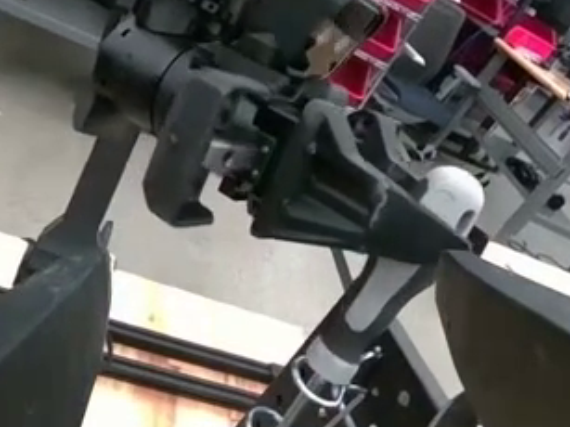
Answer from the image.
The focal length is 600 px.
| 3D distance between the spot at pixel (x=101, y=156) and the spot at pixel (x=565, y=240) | 3.55 metres |
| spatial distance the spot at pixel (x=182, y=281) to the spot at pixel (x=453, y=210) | 1.92 metres |
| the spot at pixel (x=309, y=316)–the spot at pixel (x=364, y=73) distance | 1.74 metres |
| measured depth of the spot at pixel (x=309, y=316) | 2.33 metres |
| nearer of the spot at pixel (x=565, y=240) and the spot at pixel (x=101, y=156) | the spot at pixel (x=101, y=156) |
